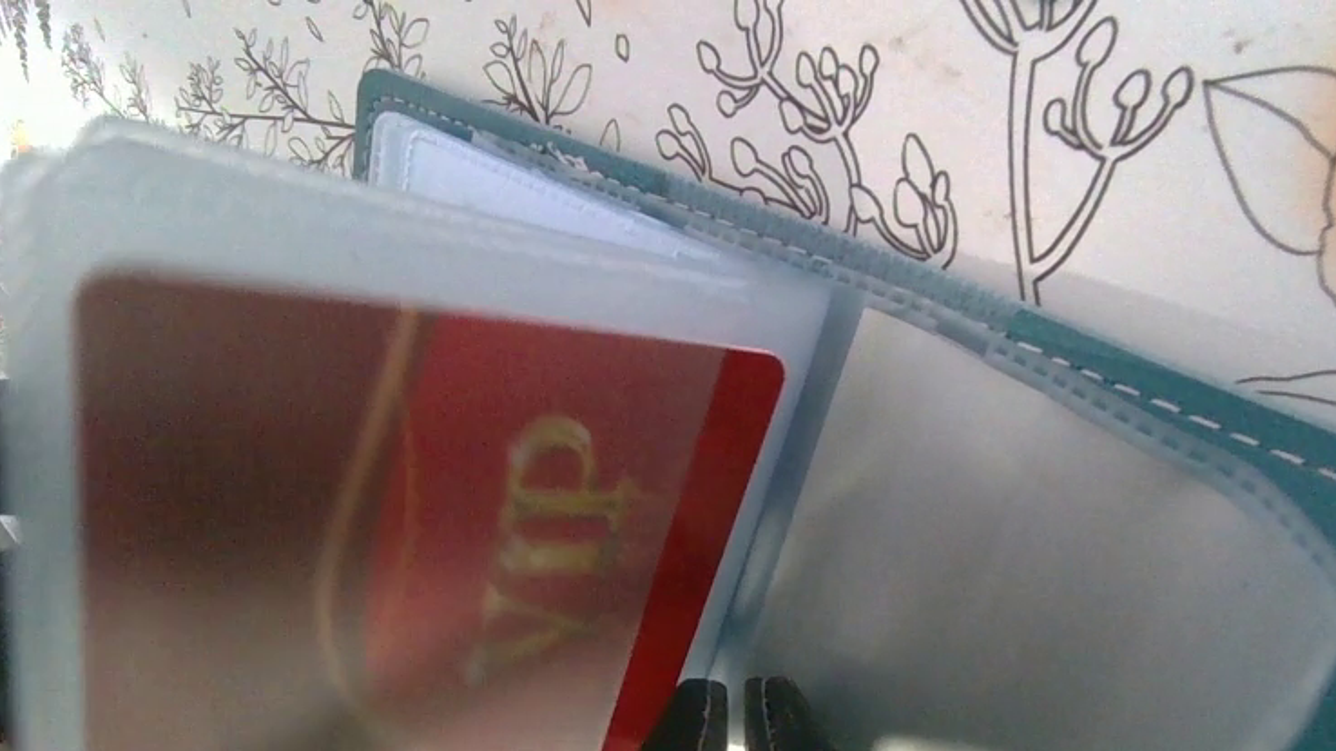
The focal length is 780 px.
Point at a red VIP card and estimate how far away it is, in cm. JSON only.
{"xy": [410, 499], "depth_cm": 6.5}
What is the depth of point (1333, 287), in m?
0.06
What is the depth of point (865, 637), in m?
0.09
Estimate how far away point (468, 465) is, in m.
0.07
